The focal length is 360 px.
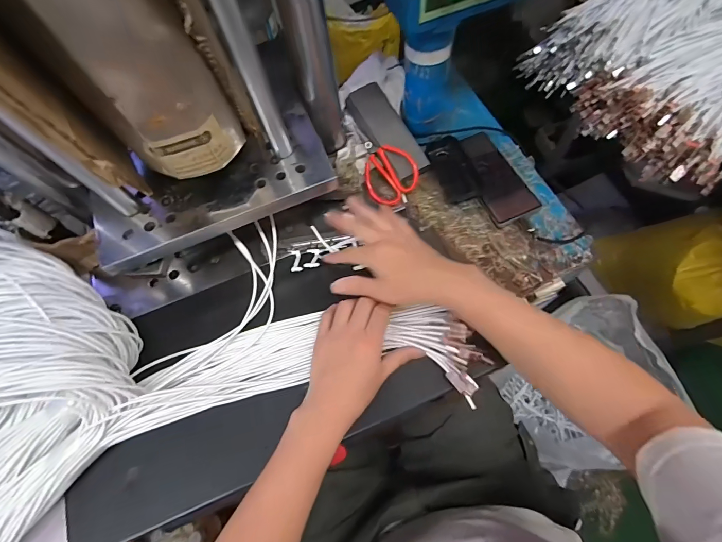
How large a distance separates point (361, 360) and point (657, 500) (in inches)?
10.97

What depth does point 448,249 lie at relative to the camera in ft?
1.662

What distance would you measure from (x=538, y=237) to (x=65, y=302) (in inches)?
23.14

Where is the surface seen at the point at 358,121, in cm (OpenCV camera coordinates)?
(-0.3, -22.8, 54.5)

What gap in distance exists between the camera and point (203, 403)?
1.410 feet

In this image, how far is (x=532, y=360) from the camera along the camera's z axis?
381mm

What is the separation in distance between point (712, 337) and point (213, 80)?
3.907 ft

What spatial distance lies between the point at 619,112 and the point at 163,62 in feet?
2.211

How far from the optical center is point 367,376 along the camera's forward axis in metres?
0.406

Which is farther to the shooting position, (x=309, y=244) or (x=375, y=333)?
(x=309, y=244)

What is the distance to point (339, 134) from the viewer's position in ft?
1.729

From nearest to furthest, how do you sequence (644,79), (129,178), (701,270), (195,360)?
(129,178)
(195,360)
(644,79)
(701,270)

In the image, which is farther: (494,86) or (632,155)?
(494,86)

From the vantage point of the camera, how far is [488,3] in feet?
1.305

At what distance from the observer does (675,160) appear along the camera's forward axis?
22.80 inches

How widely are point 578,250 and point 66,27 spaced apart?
0.575m

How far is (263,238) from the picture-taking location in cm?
50.2

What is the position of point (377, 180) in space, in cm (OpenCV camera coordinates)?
(2.6, -14.2, 55.8)

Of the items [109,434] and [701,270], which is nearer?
[109,434]

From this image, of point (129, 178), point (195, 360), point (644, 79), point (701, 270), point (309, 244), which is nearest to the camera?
point (129, 178)

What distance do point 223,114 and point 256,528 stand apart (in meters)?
0.396

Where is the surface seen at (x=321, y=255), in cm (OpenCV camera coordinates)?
(-5.5, -2.2, 51.1)

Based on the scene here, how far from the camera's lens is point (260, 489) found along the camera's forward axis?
0.349 meters
